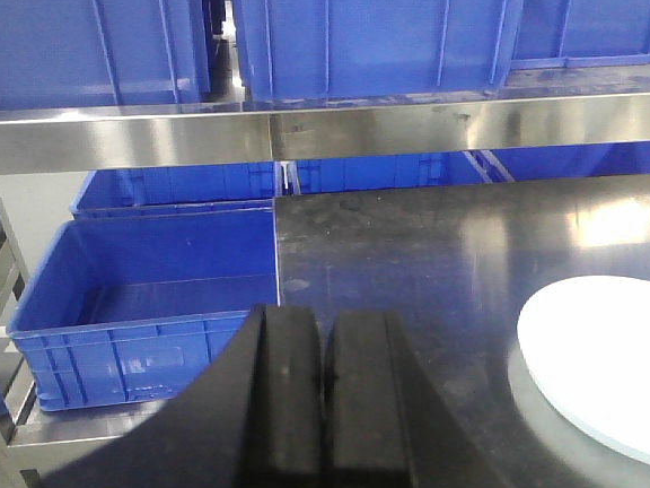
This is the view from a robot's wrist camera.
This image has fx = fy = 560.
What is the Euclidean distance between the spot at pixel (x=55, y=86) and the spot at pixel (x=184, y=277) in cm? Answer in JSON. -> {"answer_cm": 65.5}
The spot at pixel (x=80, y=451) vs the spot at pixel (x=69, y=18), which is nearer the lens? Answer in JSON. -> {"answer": "spot at pixel (x=69, y=18)"}
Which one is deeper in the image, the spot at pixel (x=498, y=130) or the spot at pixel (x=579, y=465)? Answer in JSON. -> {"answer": "spot at pixel (x=498, y=130)"}
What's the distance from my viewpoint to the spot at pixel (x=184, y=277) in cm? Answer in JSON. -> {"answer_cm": 119.9}
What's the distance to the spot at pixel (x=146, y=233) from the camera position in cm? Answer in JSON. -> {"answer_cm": 113.3}
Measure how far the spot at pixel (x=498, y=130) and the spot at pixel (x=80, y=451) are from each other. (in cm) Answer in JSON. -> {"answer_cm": 76.1}
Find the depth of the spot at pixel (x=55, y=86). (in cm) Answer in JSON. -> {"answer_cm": 59.1}
